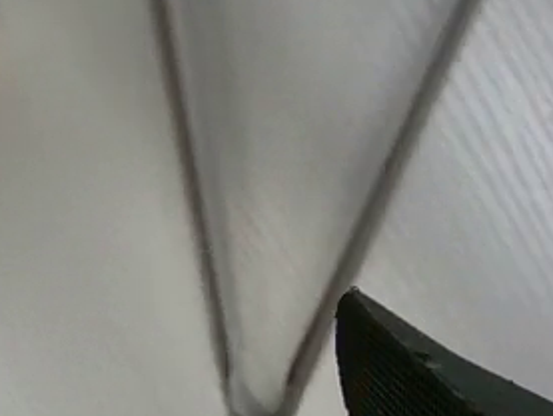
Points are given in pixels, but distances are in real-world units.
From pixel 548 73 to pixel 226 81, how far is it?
0.098 meters

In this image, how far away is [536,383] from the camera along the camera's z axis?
275 millimetres

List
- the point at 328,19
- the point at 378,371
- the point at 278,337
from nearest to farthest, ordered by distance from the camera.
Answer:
1. the point at 378,371
2. the point at 328,19
3. the point at 278,337

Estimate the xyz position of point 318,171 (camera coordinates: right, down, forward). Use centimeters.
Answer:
(1.3, -1.2, 26.2)

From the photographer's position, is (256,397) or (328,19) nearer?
(328,19)

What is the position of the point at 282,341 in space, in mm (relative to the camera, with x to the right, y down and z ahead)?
(1, 46, 276)

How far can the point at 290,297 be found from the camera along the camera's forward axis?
27.3cm

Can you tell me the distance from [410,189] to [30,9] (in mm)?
139

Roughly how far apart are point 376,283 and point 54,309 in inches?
4.49

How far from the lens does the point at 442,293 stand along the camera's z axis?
0.884ft

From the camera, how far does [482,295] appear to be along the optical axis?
10.58 inches

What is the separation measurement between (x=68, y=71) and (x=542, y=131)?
153 millimetres

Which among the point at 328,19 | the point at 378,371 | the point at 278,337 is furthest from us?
the point at 278,337

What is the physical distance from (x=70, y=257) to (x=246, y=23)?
0.334ft

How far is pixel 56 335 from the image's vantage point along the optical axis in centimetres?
28.0

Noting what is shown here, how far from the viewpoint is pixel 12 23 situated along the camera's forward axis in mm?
254

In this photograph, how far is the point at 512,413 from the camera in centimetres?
9.8

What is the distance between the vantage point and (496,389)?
10.8cm

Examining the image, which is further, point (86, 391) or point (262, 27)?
point (86, 391)

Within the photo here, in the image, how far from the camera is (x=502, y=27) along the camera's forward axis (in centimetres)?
24.8

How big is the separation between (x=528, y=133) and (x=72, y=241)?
154 millimetres

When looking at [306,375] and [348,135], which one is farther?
[306,375]

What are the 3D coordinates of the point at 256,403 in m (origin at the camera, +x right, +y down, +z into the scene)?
(-0.008, 0.069, 0.282)
